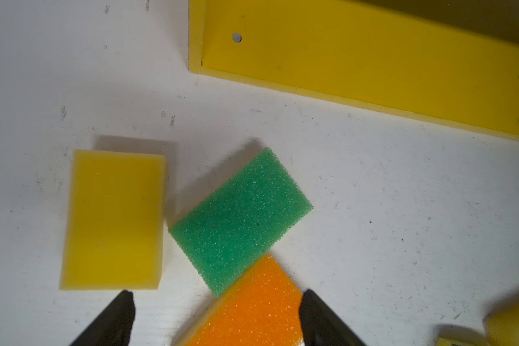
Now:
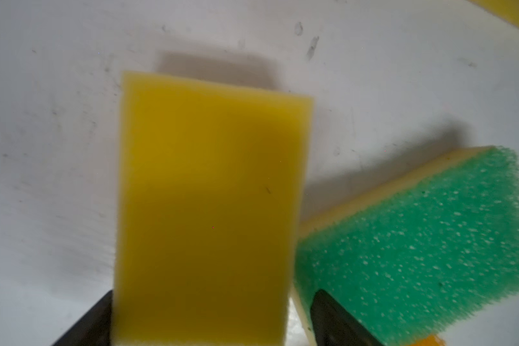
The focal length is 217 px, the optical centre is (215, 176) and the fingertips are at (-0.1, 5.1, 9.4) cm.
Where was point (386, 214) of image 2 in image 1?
[218, 195]
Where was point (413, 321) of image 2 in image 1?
[250, 249]
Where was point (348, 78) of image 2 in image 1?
[194, 131]
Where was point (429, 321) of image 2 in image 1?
[259, 246]
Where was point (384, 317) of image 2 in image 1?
[233, 251]
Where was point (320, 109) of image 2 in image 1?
[183, 149]
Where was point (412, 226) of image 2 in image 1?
[232, 197]
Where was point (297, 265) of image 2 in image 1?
[177, 234]
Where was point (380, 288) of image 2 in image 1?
[226, 234]
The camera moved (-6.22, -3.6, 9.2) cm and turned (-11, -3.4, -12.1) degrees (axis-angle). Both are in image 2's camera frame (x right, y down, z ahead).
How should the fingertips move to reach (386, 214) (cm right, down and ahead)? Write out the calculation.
Match in image 1: (218, 195)
Lens distortion: small
Without the rotation = (218, 195) rotated by (11, 3.4, 12.1) degrees = (231, 155)
Shift in x = 231 - 386 = -155 px
Pixels from centre = 231 - 215 = 16 px
Depth = (focal length * move right - pixels from centre * move ahead) / shift = (217 * (-6.22) - 16 * 9.2) / (-155) = (-1349.74 - 147.2) / (-155) = -1496.94 / (-155) = 9.7 cm
Right of the camera = (x - centre x) * depth / focal length = (386 - 215) * 9.7 / 217 = 7.6 cm
Down from the camera = (y - centre y) * depth / focal length = (214 - 176) * 9.7 / 217 = 1.7 cm
Offset = (right, down, depth) - fingertips = (7.6, 1.7, 9.7) - (-0.1, 5.1, 9.4) = (7.7, -3.4, 0.3) cm
If I closed now, would that point be between the fingertips? no
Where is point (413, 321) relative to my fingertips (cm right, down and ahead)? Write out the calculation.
Match in image 1: (250, 249)
Lens distortion: small
Without the rotation = (250, 249) rotated by (11, 3.4, 12.1) degrees = (250, 212)
Shift in x = 250 - 413 = -163 px
Pixels from centre = 250 - 215 = 35 px
Depth = (focal length * move right - pixels from centre * move ahead) / shift = (217 * (-6.22) - 35 * 9.2) / (-163) = (-1349.74 - 322) / (-163) = -1671.74 / (-163) = 10.3 cm
Right of the camera ≈ 9.4 cm
Down from the camera ≈ 6.5 cm
Offset = (right, down, depth) - fingertips = (9.4, 6.5, 10.3) - (-0.1, 5.1, 9.4) = (9.5, 1.4, 0.9) cm
If I closed now, would that point be between the fingertips? no
